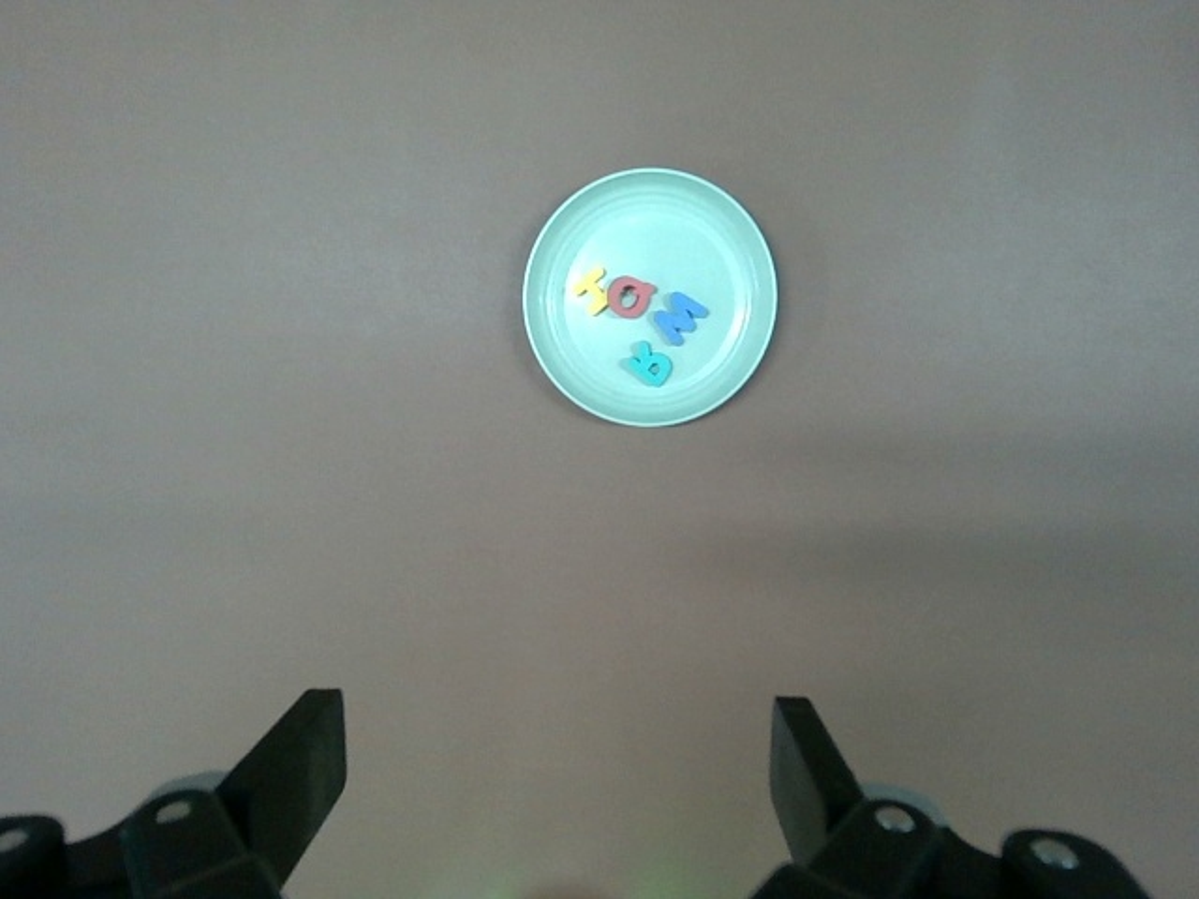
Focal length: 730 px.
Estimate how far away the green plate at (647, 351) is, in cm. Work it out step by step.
Real size ≈ 19.9 cm
Opposite edges: (650, 169), (650, 426)
Apparent size = 426 − 169 = 257 px
Distance from the camera = focal length × real size / apparent size = 730 × 19.9 / 257 = 56.5 cm
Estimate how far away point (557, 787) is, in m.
0.668
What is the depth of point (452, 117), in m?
0.578
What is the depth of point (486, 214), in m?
0.590
